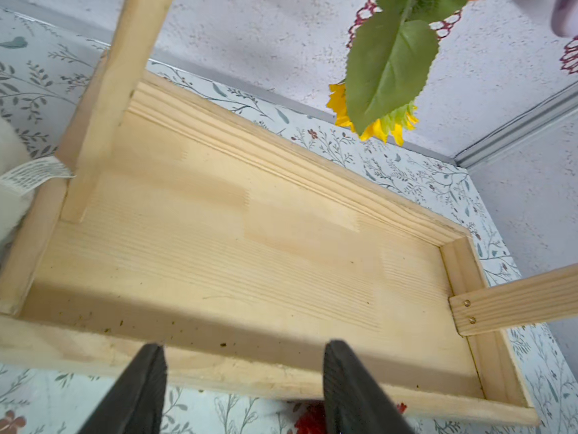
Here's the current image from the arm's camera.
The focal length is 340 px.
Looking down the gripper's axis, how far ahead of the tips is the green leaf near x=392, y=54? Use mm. 176 millimetres
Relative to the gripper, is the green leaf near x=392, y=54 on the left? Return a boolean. false
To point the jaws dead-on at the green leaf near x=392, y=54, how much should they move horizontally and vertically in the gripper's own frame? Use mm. 95 millimetres to the right, 49 millimetres up
